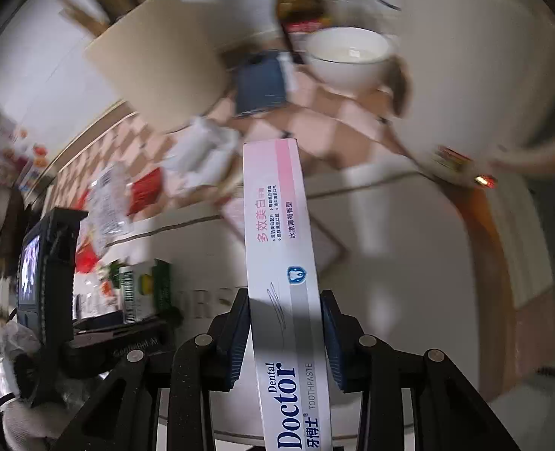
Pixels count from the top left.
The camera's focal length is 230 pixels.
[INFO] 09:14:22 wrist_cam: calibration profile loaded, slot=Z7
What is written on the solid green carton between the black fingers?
The carton is mostly white and pink, not green; it reads "Dental Doctor toothpaste".
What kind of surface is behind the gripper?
It is a cluttered surface with a plain grey area and a checkered area beyond it.
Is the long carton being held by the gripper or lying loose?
Held by the gripper
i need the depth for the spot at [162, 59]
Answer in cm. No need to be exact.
About 20 cm from the camera.
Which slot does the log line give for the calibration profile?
Slot Z7
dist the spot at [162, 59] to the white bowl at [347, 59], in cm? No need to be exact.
Roughly 22 cm.
